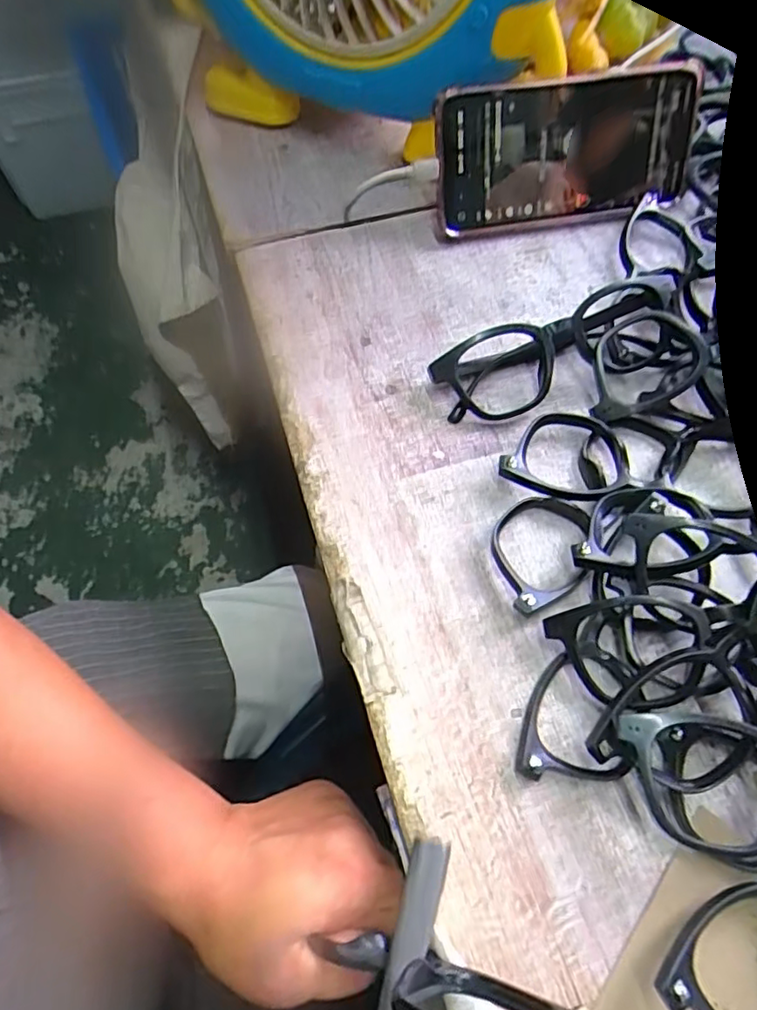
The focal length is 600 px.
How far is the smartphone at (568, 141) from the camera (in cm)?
37.2
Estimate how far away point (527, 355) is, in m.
0.313
